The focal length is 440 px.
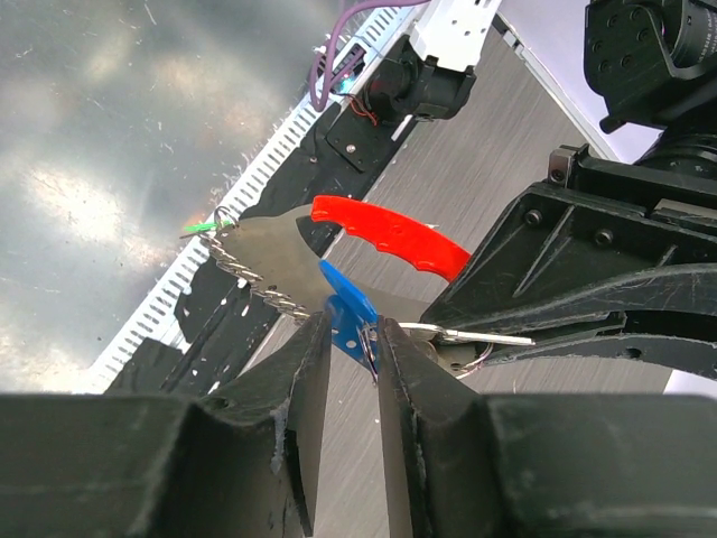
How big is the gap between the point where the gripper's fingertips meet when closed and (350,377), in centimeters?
44.1

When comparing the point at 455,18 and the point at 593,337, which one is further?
the point at 455,18

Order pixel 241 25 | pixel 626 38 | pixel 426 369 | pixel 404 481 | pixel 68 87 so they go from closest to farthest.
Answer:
pixel 404 481
pixel 426 369
pixel 626 38
pixel 68 87
pixel 241 25

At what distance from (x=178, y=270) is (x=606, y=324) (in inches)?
17.25

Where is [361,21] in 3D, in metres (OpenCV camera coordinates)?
(0.001, -0.325, 0.575)

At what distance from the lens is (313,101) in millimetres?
529

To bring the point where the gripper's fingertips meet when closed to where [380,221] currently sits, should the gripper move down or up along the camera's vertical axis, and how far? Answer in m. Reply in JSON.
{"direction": "up", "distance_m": 0.043}

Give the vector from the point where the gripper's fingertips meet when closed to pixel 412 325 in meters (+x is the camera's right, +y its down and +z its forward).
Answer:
(0.024, 0.005, 0.027)

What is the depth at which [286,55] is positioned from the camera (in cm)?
53.7

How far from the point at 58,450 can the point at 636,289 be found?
0.563 ft

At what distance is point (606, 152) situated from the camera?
76.2cm

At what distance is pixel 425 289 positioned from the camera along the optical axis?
24.26 inches

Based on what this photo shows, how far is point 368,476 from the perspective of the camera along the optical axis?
0.58 metres

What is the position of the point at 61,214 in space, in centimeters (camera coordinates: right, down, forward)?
(-30.6, -5.5, 44.5)

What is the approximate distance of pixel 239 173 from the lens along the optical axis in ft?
1.69

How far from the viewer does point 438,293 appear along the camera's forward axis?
0.62 meters

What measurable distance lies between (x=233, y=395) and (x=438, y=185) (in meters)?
0.58

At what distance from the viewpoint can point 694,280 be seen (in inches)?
5.81

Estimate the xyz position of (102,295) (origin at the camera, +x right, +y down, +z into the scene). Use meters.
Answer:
(-0.272, 0.028, 0.460)

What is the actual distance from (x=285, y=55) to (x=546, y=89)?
0.43 meters

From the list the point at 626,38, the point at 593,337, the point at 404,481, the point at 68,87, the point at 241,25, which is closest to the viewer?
the point at 404,481

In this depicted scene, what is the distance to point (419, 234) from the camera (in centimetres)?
22.0

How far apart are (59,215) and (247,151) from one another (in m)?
0.21

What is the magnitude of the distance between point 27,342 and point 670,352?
527 mm

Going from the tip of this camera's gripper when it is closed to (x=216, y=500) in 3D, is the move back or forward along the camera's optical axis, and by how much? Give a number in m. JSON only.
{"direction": "back", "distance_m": 0.105}

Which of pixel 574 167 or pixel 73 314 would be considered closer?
pixel 574 167

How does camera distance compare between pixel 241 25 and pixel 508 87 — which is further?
pixel 508 87
